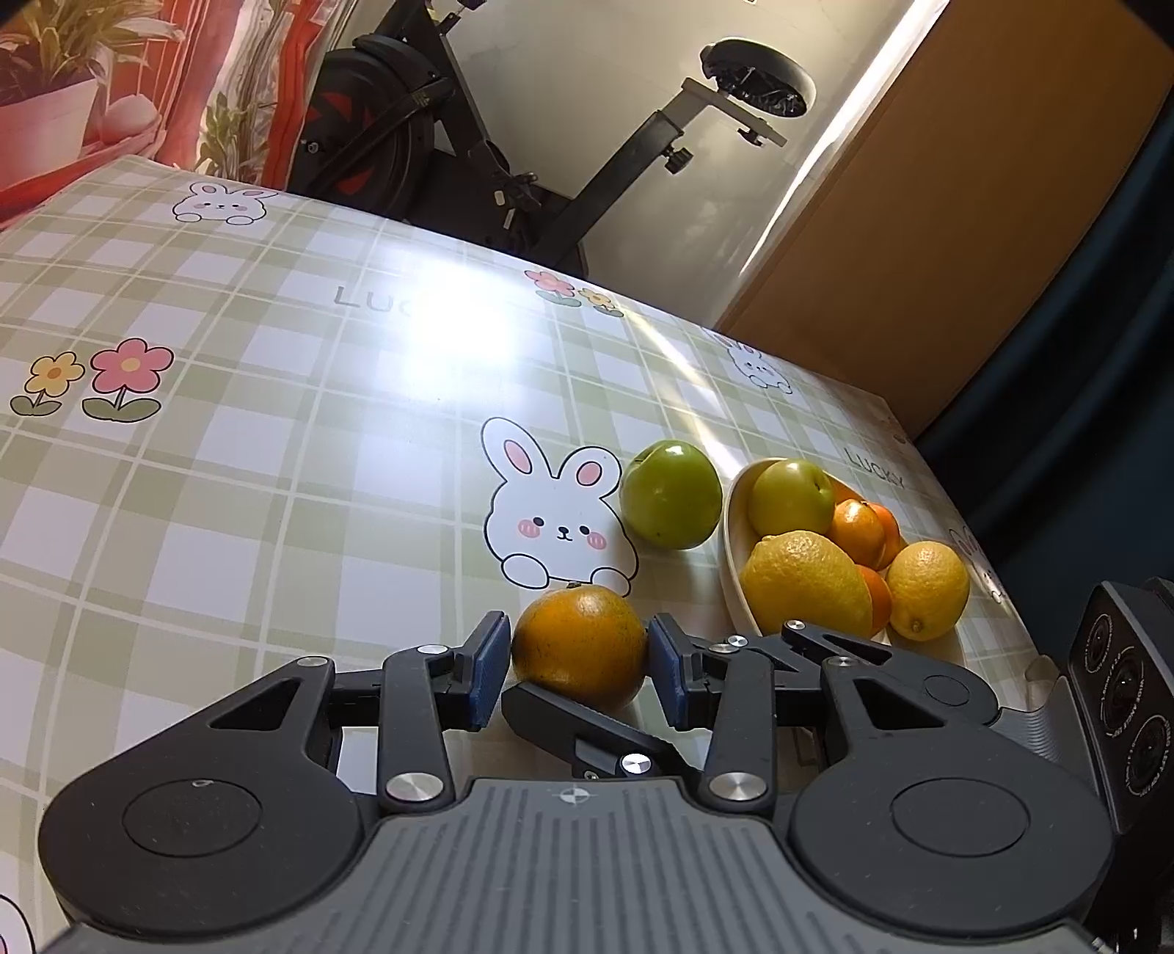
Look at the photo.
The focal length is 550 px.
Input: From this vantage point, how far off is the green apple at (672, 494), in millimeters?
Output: 220 mm.
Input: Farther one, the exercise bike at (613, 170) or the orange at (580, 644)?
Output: The exercise bike.
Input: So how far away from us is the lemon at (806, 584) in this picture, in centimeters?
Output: 19.8 cm.
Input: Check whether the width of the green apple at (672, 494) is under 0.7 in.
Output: No.
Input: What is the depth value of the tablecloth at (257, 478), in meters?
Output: 0.175 m.
